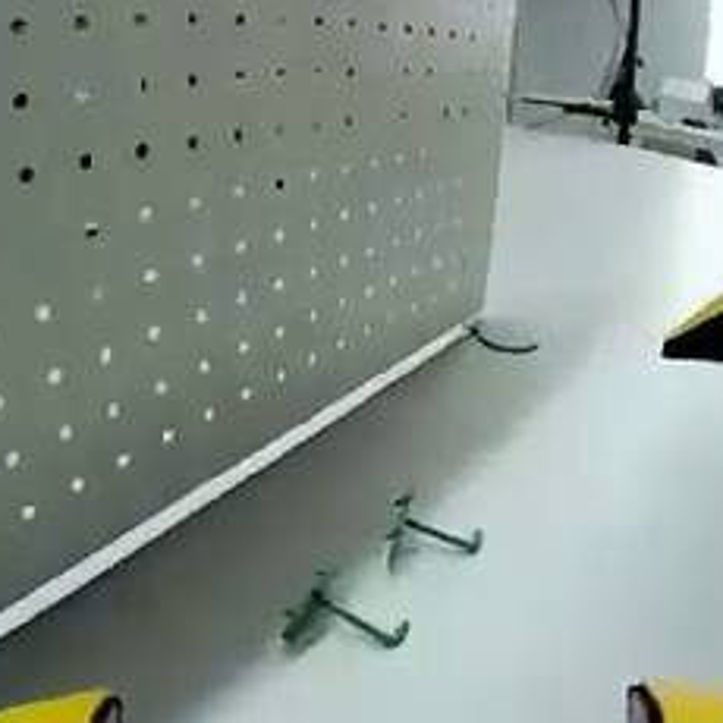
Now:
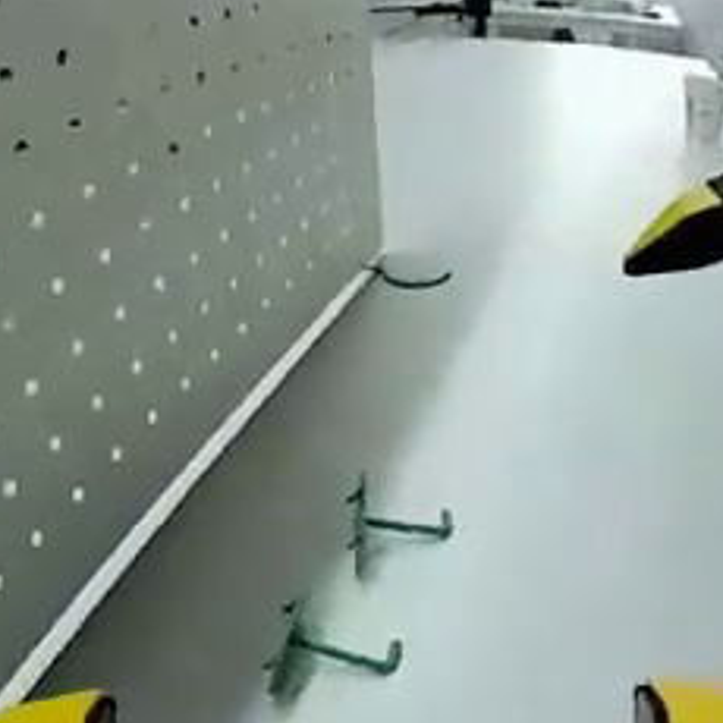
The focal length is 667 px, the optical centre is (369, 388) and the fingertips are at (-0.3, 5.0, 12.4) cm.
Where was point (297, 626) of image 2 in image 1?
[322, 588]
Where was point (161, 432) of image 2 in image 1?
[217, 428]
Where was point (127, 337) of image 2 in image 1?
[201, 338]
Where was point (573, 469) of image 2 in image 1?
[607, 522]
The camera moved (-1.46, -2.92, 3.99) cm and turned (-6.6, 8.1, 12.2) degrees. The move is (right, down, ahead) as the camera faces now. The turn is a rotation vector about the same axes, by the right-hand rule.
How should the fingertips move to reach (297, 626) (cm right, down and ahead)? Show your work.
Same point in image 1: (322, 588)
Lens distortion: small
Without the rotation = (322, 588) rotated by (6.6, -8.1, -12.2) degrees = (264, 525)
Parallax in y = 525 - 626 = -101 px
Pixels from centre = 525 - 388 = 137 px
Depth = (focal length · move down - pixels from centre · move ahead) / parallax = (667 · (-2.92) - 137 · 3.99) / (-101) = (-1947.64 - 546.63) / (-101) = -2494.27 / (-101) = 24.7 cm
Right of the camera ≈ -2.8 cm
Down from the camera ≈ 9.3 cm
From the fingertips = (right, down, depth) - fingertips = (-2.8, 9.3, 24.7) - (-0.3, 5.0, 12.4) = (-2.5, 4.3, 12.3) cm
If I closed now, would that point be between the fingertips? no
